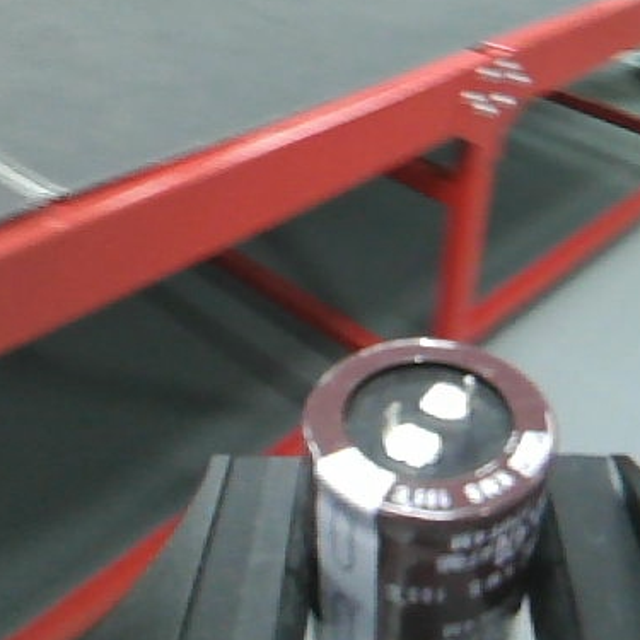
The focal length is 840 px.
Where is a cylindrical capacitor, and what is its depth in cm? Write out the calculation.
Pixel: (429, 436)
Edge pixels: (316, 534), (538, 520)
Size in the image = sqrt((538 - 316)^2 + (534 - 520)^2) = 222 px
Real size ≈ 2.8 cm
Distance = focal length * real size / size in the image = 840 * 2.8 / 222 = 10.6 cm
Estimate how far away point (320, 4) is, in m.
1.01
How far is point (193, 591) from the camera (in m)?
0.09
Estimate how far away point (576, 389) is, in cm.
166.4
